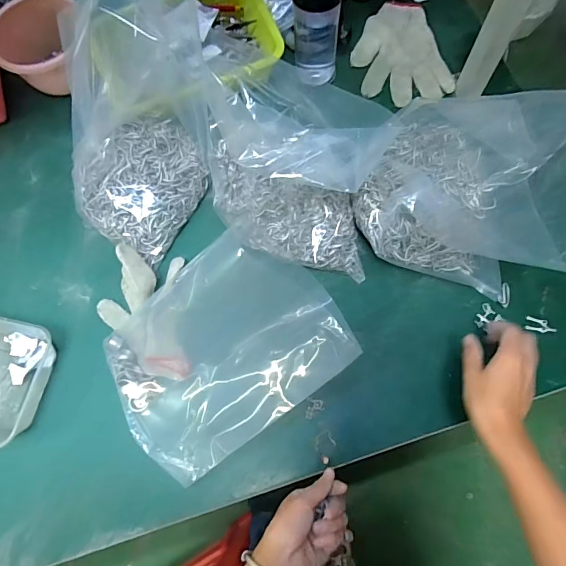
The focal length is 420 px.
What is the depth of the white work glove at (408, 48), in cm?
68.3
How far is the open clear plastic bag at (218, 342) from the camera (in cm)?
48.8
